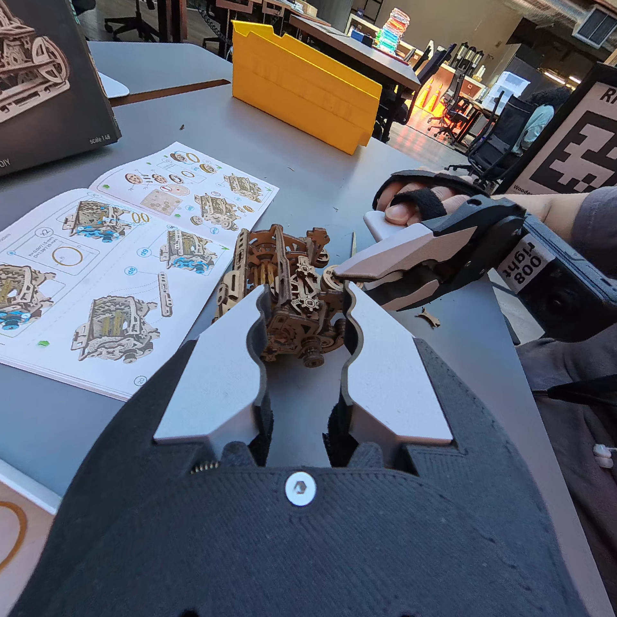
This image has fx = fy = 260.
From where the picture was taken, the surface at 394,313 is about 0.274 m away.
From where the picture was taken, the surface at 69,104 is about 0.225 m away.
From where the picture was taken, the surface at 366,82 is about 0.598 m away.
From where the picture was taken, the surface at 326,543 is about 0.043 m away.
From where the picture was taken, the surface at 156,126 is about 0.340 m away.
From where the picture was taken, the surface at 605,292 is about 0.160 m away.
